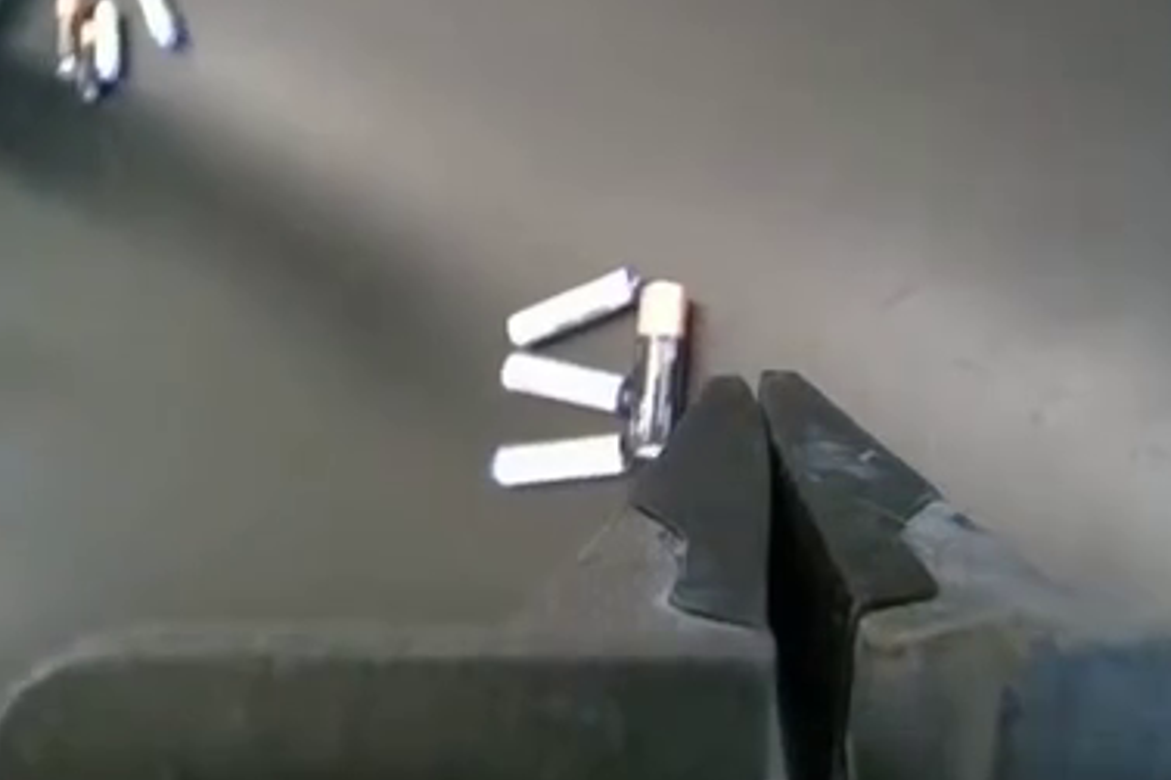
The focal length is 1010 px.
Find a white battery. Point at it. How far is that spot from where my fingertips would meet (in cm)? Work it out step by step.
Where the fingertips would meet: at (743, 425), depth ≈ 10.9 cm
White battery: at (582, 306), depth ≈ 31.2 cm
Ahead = object depth - fingertip depth = 31.2 - 10.9 = 20.3 cm
Right of the fingertips ≈ -3.0 cm
Down from the fingertips ≈ -0.2 cm
Straight-line distance = √(ahead² + right² + down²) = √(20.3² + (-3.0)² + (-0.2)²) = 20.5 cm
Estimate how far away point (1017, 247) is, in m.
0.270
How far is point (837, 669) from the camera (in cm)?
7.1
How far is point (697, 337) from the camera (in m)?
0.300
